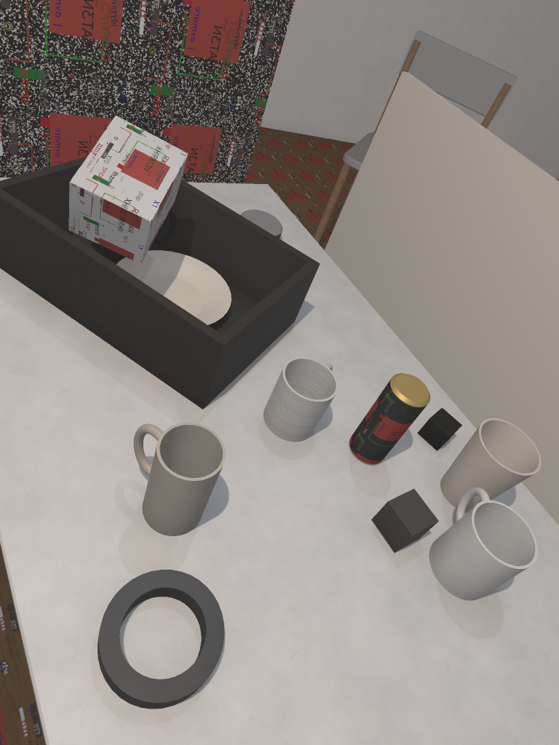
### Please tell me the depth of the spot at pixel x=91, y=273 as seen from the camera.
63 cm from the camera.

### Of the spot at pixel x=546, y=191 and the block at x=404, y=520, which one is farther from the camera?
The spot at pixel x=546, y=191, by depth.

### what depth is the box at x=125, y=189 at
I'd say 63 cm.

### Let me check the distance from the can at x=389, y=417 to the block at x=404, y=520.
Looks like 12 cm.

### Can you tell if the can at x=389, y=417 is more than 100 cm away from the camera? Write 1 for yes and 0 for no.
0

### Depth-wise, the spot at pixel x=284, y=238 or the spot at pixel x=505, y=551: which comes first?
It looks like the spot at pixel x=505, y=551 is nearer.

